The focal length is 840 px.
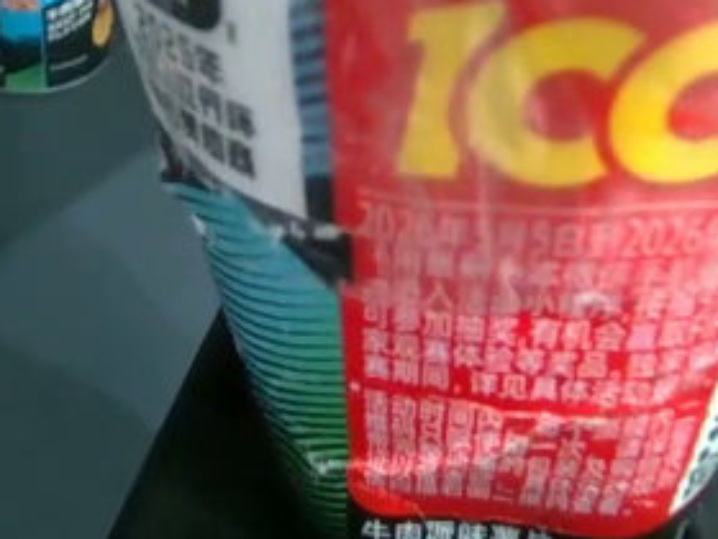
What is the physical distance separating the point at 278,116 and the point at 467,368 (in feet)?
0.071

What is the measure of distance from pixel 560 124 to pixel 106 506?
232 millimetres

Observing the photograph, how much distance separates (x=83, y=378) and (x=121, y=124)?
0.115m

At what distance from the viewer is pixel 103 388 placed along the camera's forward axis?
10.59 inches

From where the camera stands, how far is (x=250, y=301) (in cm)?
6.2

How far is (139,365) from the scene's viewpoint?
27.7 cm

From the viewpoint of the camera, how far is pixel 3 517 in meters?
0.239

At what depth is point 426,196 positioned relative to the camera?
4.9 centimetres

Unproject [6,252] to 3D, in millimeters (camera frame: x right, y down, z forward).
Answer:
(-119, -6, 288)

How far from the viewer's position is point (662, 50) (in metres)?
0.042

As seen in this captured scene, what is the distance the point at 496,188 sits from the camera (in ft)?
0.158

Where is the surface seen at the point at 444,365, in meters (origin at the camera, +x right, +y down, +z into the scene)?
(0.006, 0.007, 0.058)

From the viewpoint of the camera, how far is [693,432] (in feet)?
0.198

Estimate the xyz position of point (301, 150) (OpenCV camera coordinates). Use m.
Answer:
(-0.003, -0.007, 0.050)

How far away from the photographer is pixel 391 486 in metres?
0.067

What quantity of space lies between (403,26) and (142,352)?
25.1 cm

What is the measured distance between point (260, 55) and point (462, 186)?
0.045 ft
